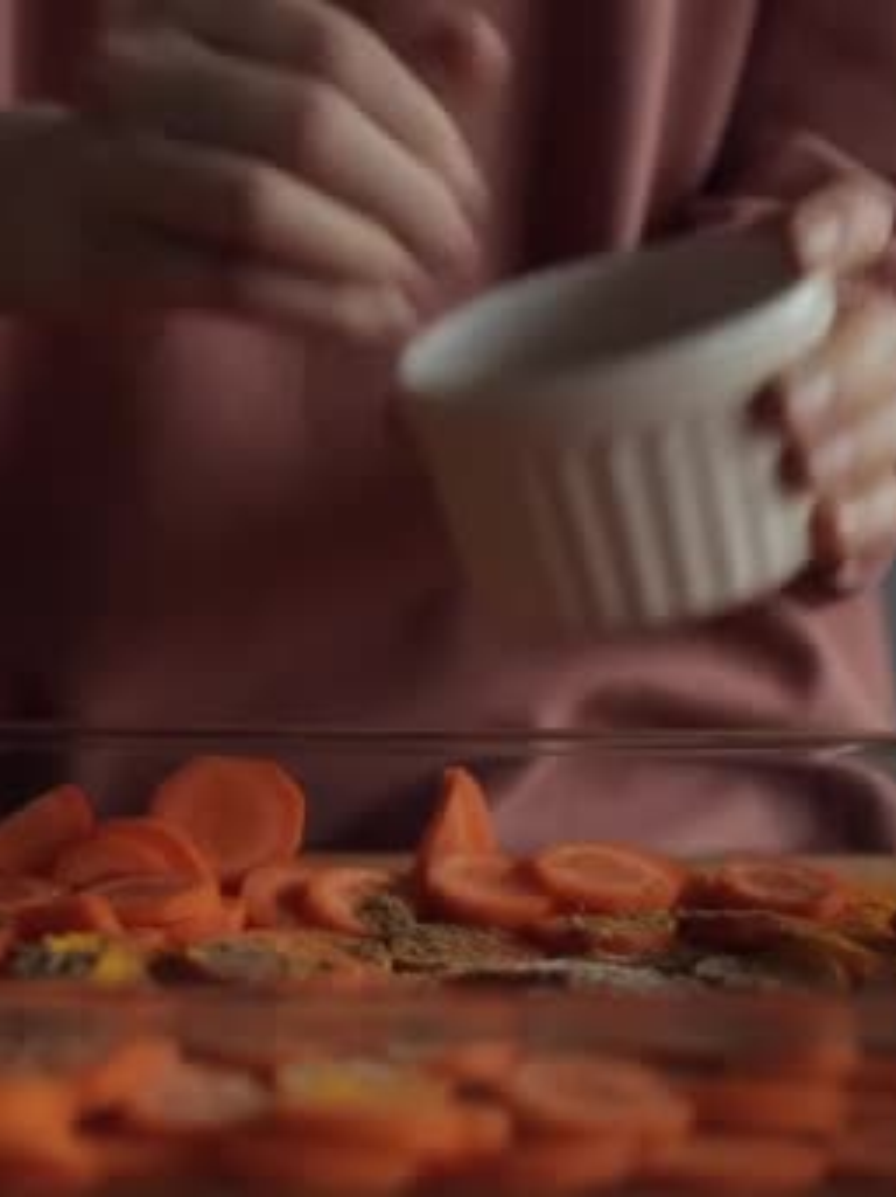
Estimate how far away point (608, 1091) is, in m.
0.300
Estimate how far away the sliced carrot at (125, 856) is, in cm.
48.3
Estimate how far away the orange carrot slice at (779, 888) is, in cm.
47.8
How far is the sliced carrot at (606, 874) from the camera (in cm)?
47.8
